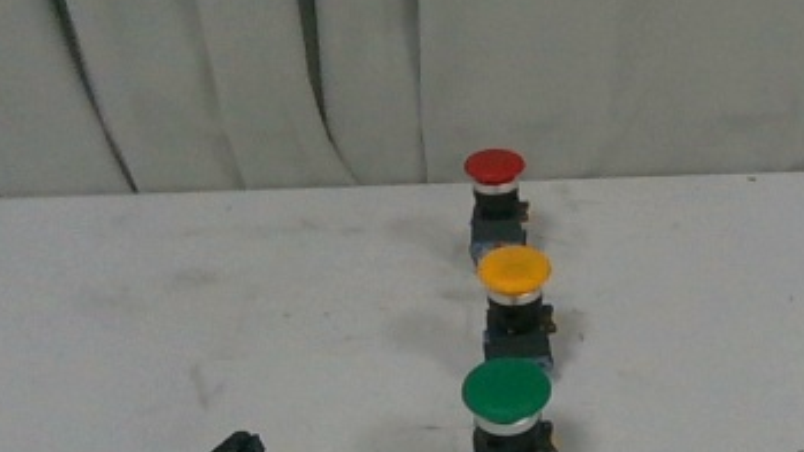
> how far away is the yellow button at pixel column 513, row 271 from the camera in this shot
approximately 47.4 centimeters
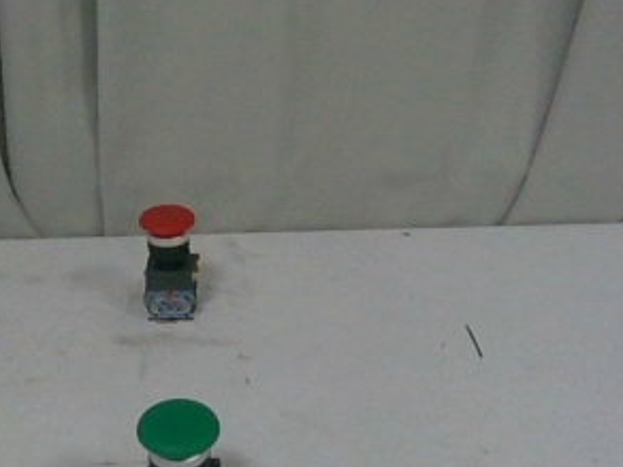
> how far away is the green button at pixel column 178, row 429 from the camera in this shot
approximately 39.4 centimeters
